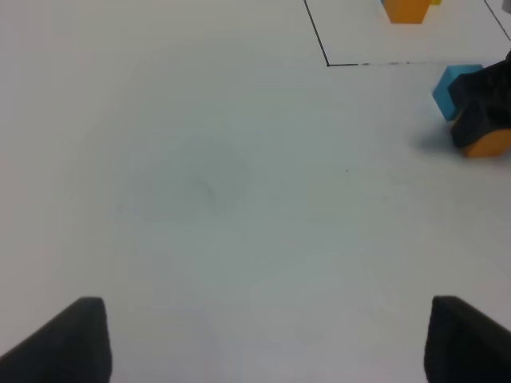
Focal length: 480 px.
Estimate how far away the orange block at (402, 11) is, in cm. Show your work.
True span ≈ 4.5 cm
Opposite edges: (386, 11), (426, 11)
Apparent span = 426 - 386 = 40 px
Distance from the camera = focal length × true span / apparent span = 480 × 4.5 / 40 = 54.0 cm
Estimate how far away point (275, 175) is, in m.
0.43
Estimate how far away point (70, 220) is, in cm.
38.5
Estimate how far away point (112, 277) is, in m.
0.36
